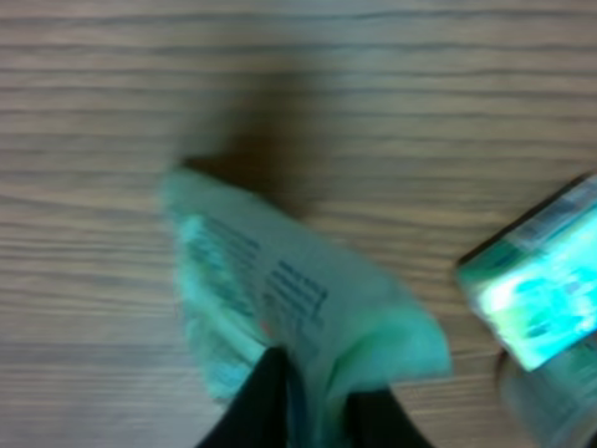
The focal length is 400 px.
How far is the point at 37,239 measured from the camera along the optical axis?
16.9 centimetres

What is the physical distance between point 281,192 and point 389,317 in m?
0.099

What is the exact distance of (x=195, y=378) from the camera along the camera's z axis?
196 millimetres

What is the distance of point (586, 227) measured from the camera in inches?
5.79

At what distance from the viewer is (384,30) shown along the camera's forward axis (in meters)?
0.146

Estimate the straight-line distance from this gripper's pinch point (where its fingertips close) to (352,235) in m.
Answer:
0.086

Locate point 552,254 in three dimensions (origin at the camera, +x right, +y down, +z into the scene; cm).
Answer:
(9.9, 1.2, 14.9)

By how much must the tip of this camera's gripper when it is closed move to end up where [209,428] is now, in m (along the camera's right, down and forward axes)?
(-0.051, 0.069, 0.112)

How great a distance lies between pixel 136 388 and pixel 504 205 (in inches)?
7.48

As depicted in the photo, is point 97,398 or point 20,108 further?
point 97,398

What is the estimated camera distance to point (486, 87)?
0.154m

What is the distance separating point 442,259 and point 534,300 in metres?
0.041

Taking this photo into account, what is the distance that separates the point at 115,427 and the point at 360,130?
0.604 feet

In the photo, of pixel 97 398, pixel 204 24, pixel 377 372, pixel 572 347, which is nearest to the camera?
pixel 377 372

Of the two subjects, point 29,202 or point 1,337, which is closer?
point 29,202

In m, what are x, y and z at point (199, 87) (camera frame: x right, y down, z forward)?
(-0.036, -0.050, 0.151)

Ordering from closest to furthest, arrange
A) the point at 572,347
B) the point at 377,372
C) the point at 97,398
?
the point at 377,372
the point at 572,347
the point at 97,398

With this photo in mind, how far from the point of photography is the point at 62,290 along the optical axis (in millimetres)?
177

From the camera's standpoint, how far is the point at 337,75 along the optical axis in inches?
5.95

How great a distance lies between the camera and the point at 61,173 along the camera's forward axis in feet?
0.526

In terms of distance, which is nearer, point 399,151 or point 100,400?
point 399,151

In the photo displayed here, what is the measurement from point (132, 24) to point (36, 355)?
14.8cm

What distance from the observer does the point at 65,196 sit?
0.163 metres

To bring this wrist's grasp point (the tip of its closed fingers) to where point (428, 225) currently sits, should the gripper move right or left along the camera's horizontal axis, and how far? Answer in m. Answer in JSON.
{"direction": "right", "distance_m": 0.050}

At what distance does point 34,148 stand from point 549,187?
0.688 feet

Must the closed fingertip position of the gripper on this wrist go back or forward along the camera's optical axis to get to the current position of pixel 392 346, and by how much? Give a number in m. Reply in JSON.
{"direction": "back", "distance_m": 0.020}

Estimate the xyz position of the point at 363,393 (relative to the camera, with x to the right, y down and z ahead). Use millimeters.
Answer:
(12, 30, 70)
